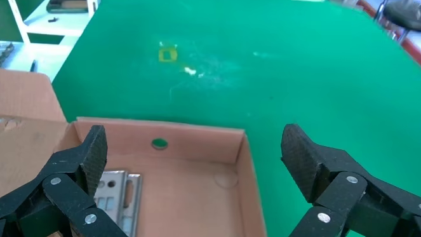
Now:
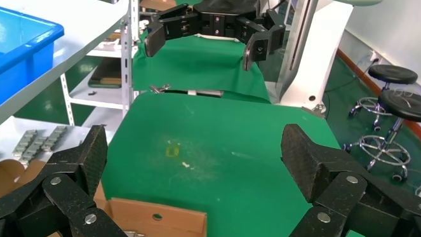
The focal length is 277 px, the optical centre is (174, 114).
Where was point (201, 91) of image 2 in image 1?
hidden
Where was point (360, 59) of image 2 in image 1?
out of view
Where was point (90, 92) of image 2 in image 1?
[50, 18]
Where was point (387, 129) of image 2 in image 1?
hidden
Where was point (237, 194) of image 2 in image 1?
[273, 104]
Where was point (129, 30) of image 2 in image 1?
out of view
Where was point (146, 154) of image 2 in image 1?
[129, 60]
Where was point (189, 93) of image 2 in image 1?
hidden
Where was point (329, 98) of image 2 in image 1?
hidden
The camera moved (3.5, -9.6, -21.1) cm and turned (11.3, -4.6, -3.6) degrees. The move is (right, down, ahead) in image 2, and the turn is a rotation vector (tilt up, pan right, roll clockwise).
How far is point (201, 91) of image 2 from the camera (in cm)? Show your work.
Same point in image 1: hidden, so can't triangulate
Estimated depth: about 144.3 cm
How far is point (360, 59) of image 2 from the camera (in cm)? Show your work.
Same point in image 1: out of view, so can't triangulate
Estimated depth: about 296.2 cm
